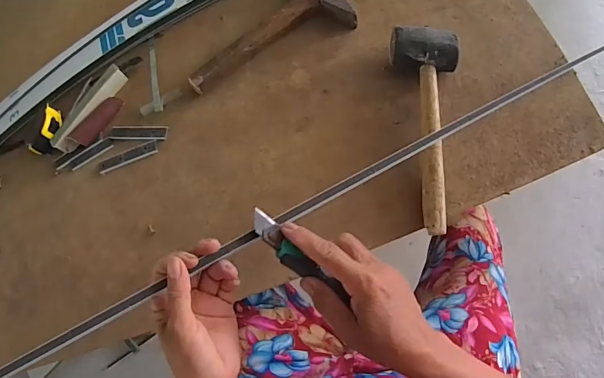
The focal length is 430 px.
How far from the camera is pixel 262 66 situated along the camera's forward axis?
557mm

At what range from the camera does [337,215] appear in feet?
1.63

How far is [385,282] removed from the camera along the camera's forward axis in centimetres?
32.3

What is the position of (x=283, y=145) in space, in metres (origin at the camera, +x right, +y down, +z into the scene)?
(-0.023, -0.053, 0.525)

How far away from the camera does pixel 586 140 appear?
48.1 centimetres

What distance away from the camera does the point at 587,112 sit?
1.606 ft

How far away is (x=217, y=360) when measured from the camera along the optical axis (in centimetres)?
31.0

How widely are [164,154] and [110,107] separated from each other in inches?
4.65

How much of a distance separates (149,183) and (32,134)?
22.4 centimetres

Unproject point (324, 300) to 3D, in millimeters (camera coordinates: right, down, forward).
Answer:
(17, 89, 330)

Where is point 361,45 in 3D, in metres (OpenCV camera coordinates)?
(0.078, -0.195, 0.547)

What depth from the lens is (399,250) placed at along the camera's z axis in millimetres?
978

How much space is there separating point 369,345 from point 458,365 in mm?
80

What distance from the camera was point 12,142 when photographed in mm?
558

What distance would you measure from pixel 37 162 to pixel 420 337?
0.58m

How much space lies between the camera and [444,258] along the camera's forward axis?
56.0cm
